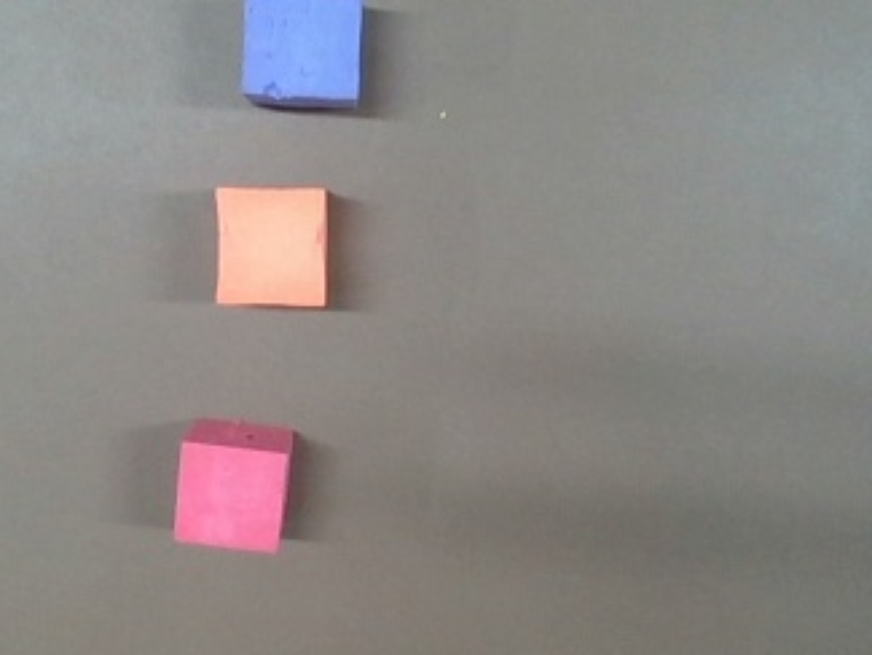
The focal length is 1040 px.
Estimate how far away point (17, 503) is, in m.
0.65
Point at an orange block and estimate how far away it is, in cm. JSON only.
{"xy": [275, 245], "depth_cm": 55.9}
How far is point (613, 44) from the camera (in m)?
0.59
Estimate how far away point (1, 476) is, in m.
0.65
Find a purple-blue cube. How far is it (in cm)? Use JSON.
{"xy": [304, 41], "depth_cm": 54.0}
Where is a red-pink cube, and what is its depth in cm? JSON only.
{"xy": [234, 489], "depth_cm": 58.7}
